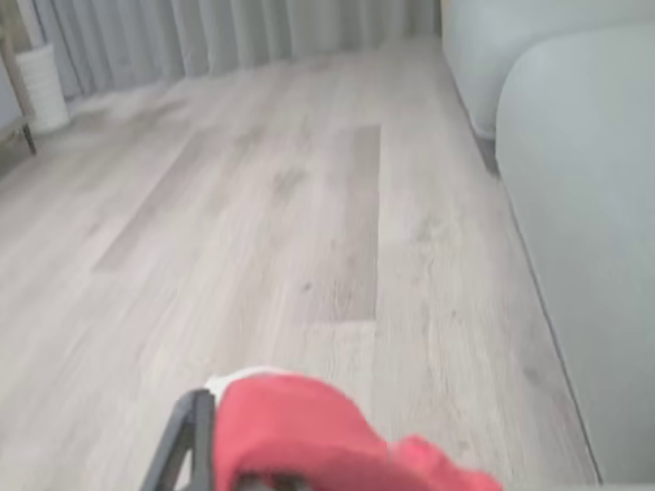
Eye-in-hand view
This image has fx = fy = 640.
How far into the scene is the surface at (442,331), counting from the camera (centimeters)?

Depth: 117.5 cm.

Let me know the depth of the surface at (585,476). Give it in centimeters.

Somewhere near 84.5 cm.

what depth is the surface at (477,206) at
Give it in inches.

63.9 in or so.

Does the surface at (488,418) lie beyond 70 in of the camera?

No

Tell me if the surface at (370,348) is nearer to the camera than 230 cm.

Yes

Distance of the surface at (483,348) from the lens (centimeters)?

The surface at (483,348) sits about 111.8 cm away.

